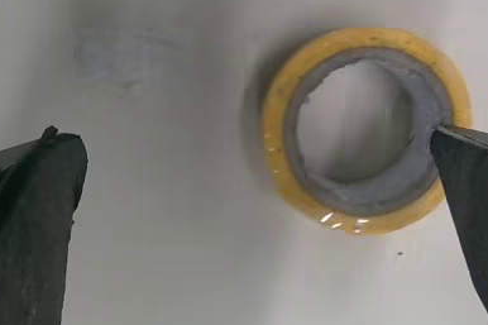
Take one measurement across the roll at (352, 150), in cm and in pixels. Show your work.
Real size: about 5.0 cm
Endpoints: (325, 225), (397, 29)
Size in pixels = sqrt((397 - 325)^2 + (225 - 29)^2) = 209 px
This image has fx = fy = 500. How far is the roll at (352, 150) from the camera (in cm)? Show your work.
Depth = focal length * real size / size in pixels = 500 * 5.0 / 209 = 12.0 cm
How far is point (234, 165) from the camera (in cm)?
12.9
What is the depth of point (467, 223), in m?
0.086
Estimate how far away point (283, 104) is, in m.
0.120
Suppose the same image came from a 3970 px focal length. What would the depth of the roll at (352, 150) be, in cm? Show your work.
Depth = focal length * real size / size in pixels = 3970 * 5.0 / 209 = 95.0 cm
